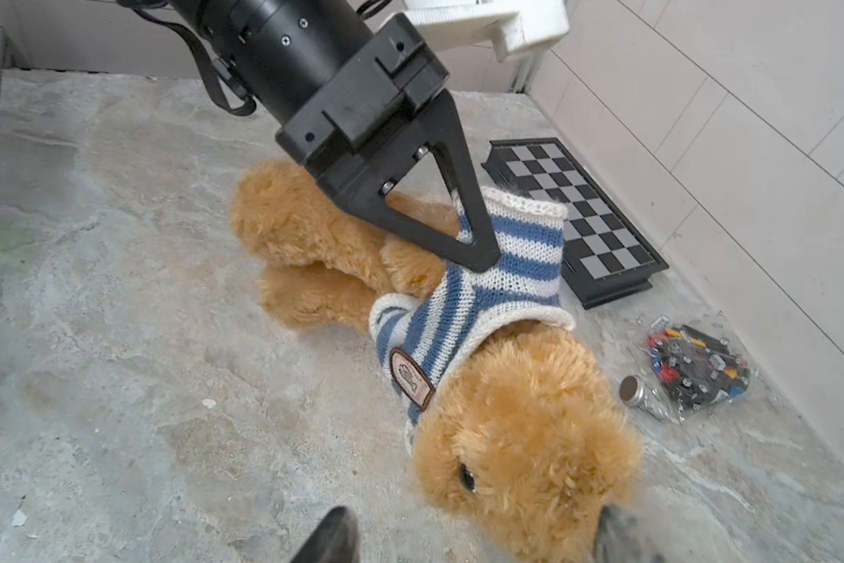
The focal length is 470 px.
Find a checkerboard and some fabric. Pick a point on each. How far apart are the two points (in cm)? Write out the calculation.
Checkerboard: at (535, 168), depth ≈ 63.0 cm
Fabric: at (437, 329), depth ≈ 23.4 cm
Offset across the image ≈ 18.2 cm
Depth offset = 63.0 − 23.4 = 39.6 cm
Total distance = √(offset across the image² + depth offset²) = √(18.2² + 39.6²) = 43.6 cm
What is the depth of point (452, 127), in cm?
20.8
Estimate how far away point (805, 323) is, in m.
0.557
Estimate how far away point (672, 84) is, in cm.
66.1
